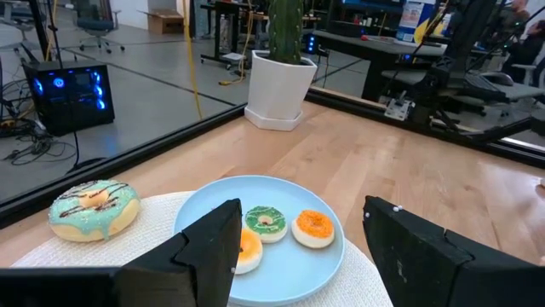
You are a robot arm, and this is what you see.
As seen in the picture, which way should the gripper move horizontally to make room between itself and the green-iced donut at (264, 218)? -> right
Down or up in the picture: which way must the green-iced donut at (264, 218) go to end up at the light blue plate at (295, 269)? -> down
